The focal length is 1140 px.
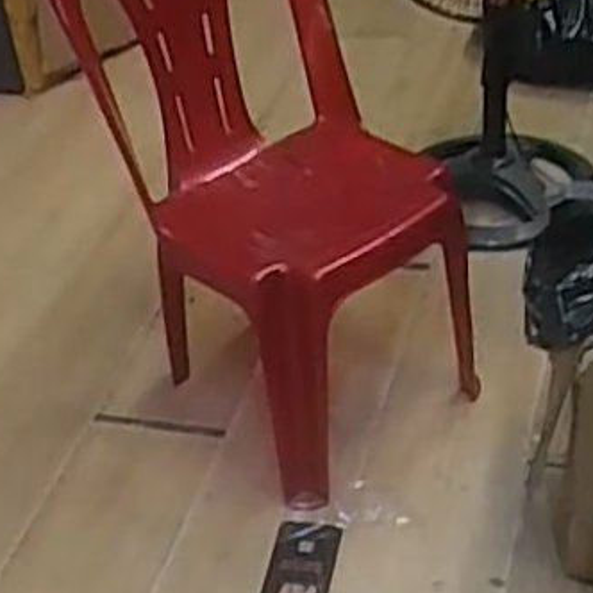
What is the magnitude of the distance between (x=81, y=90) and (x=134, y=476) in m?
0.919

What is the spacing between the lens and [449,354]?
4.834 ft

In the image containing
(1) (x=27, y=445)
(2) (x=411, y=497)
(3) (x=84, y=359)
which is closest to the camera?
(2) (x=411, y=497)

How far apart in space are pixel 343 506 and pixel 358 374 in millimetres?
260

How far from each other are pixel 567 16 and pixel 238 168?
0.710m

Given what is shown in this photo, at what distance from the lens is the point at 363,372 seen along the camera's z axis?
1.511 metres

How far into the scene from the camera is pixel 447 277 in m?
1.530

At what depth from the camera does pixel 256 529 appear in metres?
1.283

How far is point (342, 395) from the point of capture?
1.490 m

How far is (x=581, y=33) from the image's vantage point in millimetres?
1832

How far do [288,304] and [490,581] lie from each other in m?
0.363

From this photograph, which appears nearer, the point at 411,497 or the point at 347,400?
the point at 411,497

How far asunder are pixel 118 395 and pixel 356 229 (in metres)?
0.515

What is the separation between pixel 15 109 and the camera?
207.9 centimetres

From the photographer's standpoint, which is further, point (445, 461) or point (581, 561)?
point (445, 461)

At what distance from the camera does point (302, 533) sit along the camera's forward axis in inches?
50.06

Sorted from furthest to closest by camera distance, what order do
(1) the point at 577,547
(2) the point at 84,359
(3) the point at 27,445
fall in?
(2) the point at 84,359
(3) the point at 27,445
(1) the point at 577,547

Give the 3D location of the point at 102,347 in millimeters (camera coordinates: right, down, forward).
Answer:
(-271, 71, 1583)

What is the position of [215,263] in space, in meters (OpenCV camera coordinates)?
(-0.085, -0.034, 1.197)

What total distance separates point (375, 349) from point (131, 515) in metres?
0.412

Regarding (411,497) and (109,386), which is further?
(109,386)

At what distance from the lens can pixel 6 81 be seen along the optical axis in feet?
7.684

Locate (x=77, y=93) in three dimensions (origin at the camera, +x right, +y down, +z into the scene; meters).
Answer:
(-0.390, -0.360, 2.043)
